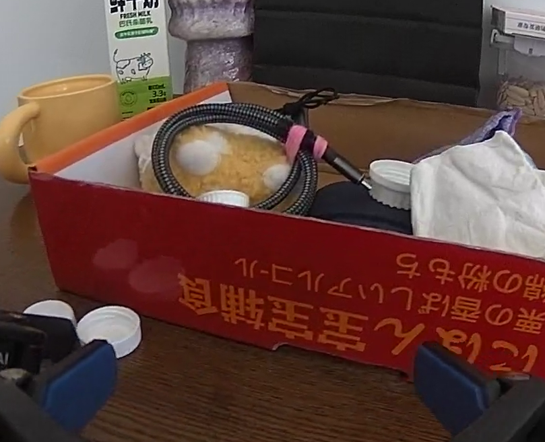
Give me the range from the camera to point 247,277. I need it in centimetres. No need to be exact.

20 cm

I'd like to know the distance between point 403,386 and point 349,323. I need it in centimetres. No need to be exact.

4 cm

Can you see whether point 349,323 or point 68,231 is farther from the camera?

point 68,231

Point 116,1 vs point 113,213, which is nearer the lens?

point 113,213

Depth estimate for point 349,363, please. I need it in centimetres. No need to be exact.

21 cm

